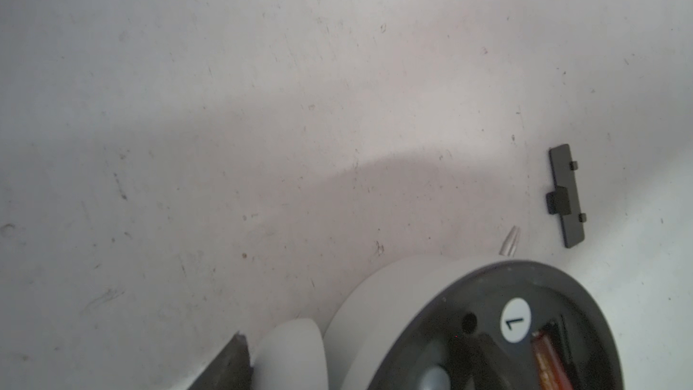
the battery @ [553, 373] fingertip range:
0.075 m
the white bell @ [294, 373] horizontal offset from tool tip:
left 0.010 m
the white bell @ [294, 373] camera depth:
0.083 m
